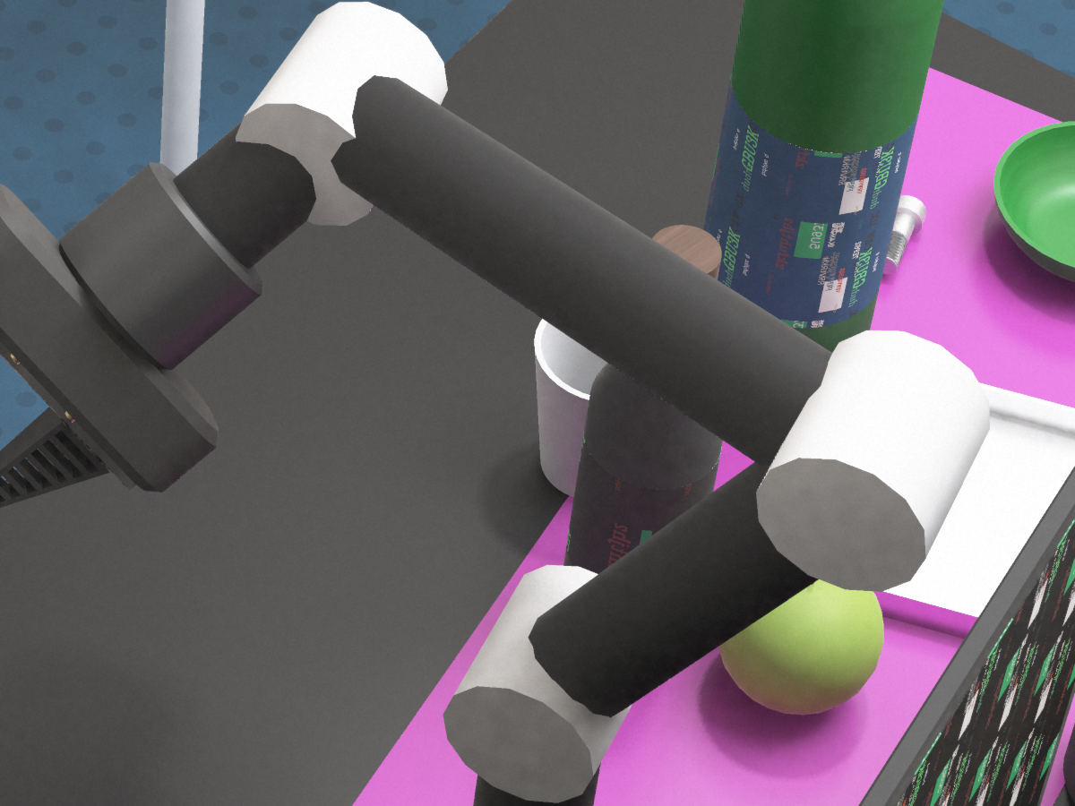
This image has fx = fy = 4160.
true distance the point at 371,214 to the point at 545,418: 0.19 meters
nearer the camera, the point at 250,673 or the point at 50,167: the point at 250,673
spatial distance the bolt seen at 904,229 to the point at 131,703: 0.48 meters
